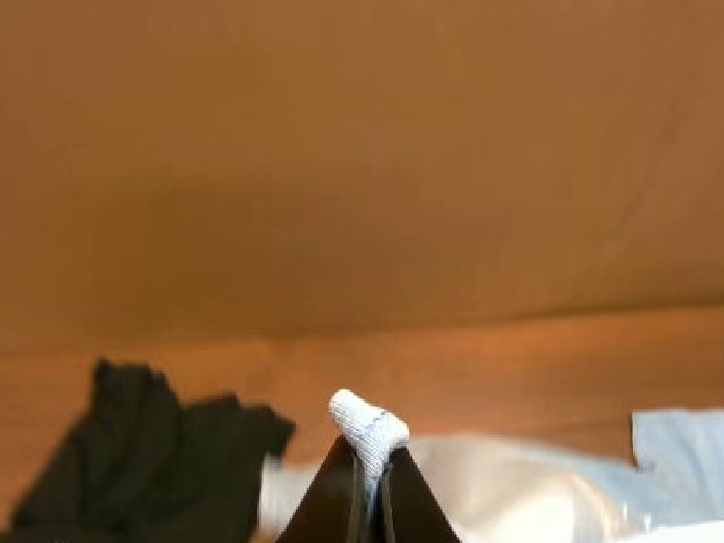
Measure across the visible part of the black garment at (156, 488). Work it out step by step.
True span ≈ 24.3 cm
Edge pixels: (55, 454), (255, 522)
Span in the image = √((255 - 55)² + (522 - 454)²) = 211 px
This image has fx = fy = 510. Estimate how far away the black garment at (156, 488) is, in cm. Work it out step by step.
Distance = focal length × true span / span in the image = 510 × 24.3 / 211 = 58.7 cm
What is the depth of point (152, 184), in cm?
45.2
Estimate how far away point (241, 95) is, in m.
0.389
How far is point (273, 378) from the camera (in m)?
0.659
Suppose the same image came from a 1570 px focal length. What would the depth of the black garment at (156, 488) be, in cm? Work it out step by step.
Distance = focal length × true span / span in the image = 1570 × 24.3 / 211 = 180.8 cm
